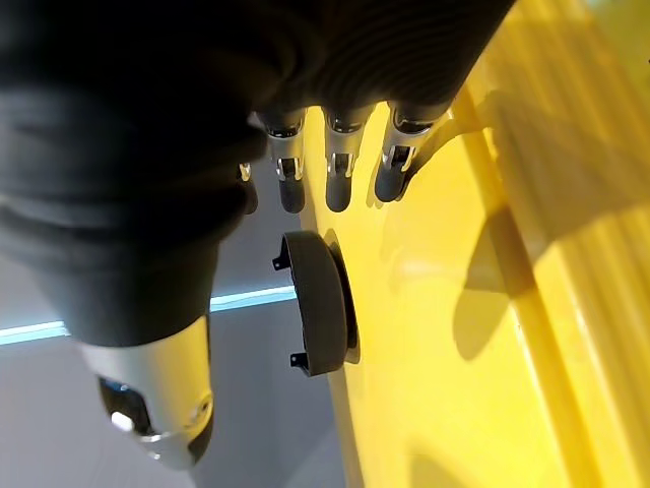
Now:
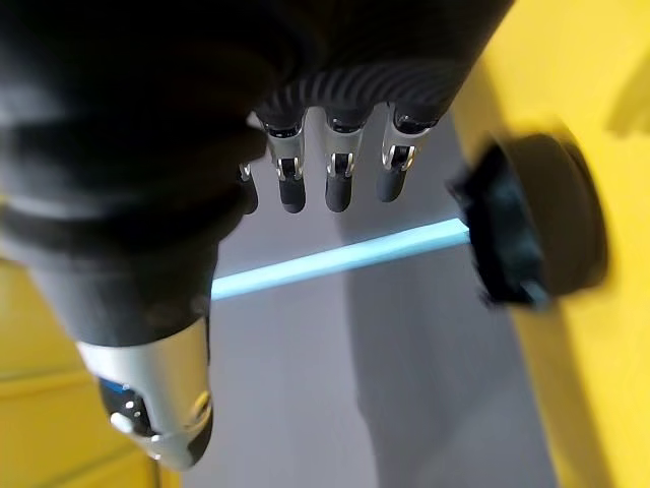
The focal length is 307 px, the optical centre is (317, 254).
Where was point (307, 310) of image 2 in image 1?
hidden
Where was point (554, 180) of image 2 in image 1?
[329, 274]
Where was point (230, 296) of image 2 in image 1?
[41, 347]
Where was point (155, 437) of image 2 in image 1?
on the gripper
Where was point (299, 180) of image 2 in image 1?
on the gripper
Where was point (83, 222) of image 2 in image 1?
on the gripper
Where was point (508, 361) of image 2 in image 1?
[331, 409]
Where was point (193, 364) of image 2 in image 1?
on the gripper
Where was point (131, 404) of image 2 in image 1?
on the gripper
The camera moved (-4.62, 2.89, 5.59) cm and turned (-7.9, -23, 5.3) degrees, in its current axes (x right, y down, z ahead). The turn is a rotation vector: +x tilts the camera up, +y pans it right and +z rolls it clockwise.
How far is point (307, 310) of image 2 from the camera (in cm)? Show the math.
Match in image 1: hidden, so can't triangulate
Estimated depth ≈ 85.9 cm
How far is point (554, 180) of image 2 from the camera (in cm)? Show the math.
Match in image 1: (329, 274)
Lens distortion: small
With the camera's turn undone = (329, 274) rotated by (7.9, 23, -5.3) degrees = (462, 223)
Disparity in x = 462 - 554 = -92 px
Pixels from centre = 462 - 317 = 145 px
Depth = (focal length * move right - pixels from centre * move ahead) / disparity = (307 * (-4.62) - 145 * 5.59) / (-92) = (-1418.34 - 810.55) / (-92) = -2228.89 / (-92) = 24.2 cm
